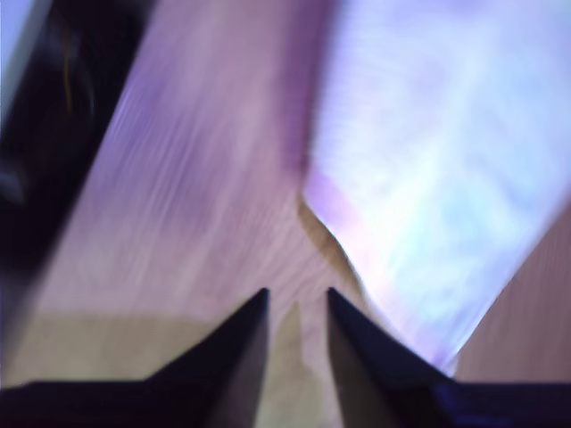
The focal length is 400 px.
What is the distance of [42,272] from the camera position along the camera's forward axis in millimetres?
126

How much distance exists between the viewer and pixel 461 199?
200mm

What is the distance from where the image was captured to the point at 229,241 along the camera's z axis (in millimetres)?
151

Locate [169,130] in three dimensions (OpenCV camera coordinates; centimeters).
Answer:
(-4.3, -3.0, 14.3)

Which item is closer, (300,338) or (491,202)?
(300,338)

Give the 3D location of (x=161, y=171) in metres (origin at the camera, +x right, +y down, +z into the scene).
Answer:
(-0.045, -0.016, 0.141)

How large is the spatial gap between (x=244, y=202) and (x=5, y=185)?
0.248ft

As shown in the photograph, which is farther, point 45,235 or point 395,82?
point 395,82

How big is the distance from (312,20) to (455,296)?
144 mm

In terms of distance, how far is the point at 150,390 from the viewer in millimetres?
56

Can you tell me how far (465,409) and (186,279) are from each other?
110 mm

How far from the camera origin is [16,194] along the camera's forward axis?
0.124m

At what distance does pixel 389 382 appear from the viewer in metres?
0.077

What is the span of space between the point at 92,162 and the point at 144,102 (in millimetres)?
27

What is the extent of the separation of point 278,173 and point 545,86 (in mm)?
169

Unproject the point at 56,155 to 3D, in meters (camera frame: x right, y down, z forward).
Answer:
(-0.074, -0.019, 0.128)

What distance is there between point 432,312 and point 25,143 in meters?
0.178

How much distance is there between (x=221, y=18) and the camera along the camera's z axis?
151mm

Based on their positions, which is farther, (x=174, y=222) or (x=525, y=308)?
(x=525, y=308)

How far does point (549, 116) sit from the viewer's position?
226 mm

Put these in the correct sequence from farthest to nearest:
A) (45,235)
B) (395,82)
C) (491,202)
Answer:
(491,202) > (395,82) > (45,235)

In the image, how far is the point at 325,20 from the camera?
6.66 inches

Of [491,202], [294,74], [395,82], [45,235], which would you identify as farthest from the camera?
[491,202]
